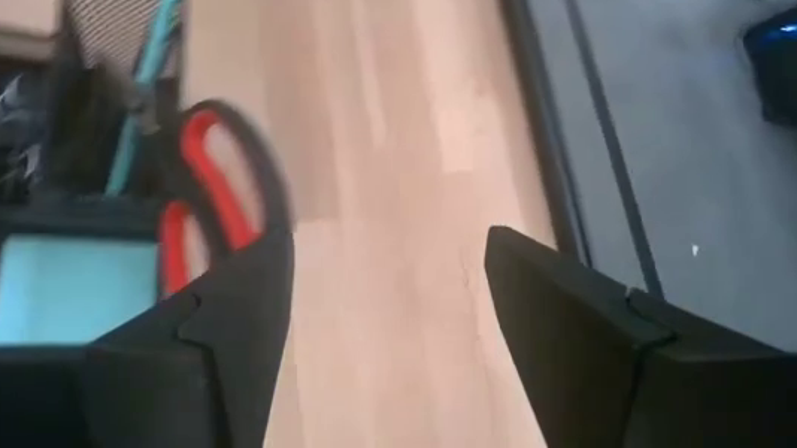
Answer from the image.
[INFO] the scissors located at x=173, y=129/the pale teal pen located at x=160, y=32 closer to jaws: The scissors
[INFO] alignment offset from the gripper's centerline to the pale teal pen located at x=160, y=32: 95 mm to the left, then 41 mm up
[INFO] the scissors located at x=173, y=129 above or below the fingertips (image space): Above
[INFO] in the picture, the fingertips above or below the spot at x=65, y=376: Above
